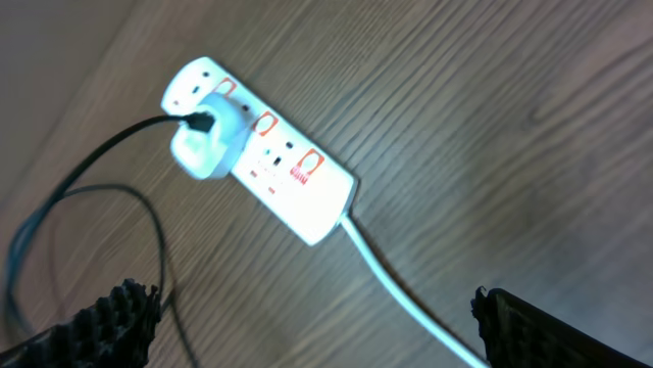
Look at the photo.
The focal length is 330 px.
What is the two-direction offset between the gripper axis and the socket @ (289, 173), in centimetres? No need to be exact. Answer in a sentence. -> The in-plane displacement from the gripper axis to the socket @ (289, 173) amounts to 3 cm to the left and 4 cm down.
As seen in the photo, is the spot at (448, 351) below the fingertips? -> Yes.
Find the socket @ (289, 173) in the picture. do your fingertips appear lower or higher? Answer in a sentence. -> The fingertips are lower in the picture.
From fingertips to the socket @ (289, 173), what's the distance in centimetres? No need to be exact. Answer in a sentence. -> The gap from the gripper tips to the socket @ (289, 173) is around 19 cm.
